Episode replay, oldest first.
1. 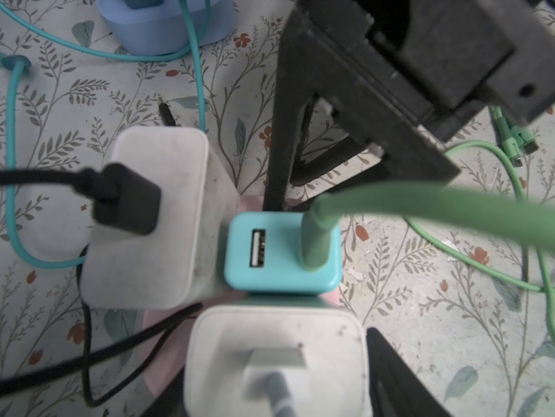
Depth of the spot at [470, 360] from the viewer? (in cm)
13.4 centimetres
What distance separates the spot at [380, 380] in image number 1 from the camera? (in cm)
7.7 centimetres
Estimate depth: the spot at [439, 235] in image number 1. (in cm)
15.4 centimetres
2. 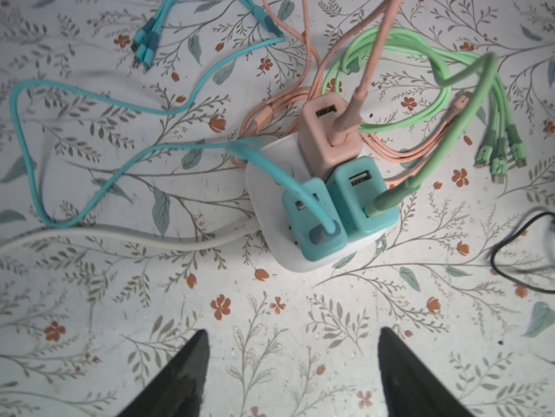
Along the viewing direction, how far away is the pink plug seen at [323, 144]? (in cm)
13.3 centimetres
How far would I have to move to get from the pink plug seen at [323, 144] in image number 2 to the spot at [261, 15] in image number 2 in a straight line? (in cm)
17.8 centimetres
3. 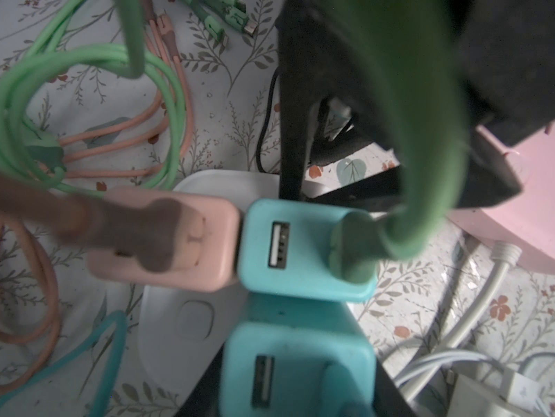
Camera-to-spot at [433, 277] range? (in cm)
13.8 centimetres
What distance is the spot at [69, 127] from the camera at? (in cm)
15.9 centimetres
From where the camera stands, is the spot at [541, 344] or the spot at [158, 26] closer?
the spot at [541, 344]
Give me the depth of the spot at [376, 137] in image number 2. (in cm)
21.1 centimetres
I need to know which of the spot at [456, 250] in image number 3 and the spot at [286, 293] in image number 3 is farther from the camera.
the spot at [456, 250] in image number 3
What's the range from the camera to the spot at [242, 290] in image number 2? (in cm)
19.4 centimetres
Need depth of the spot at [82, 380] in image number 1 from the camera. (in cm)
14.2 centimetres
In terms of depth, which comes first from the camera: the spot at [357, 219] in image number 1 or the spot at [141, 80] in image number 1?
the spot at [357, 219] in image number 1
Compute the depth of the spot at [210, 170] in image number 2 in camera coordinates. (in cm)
21.5 centimetres
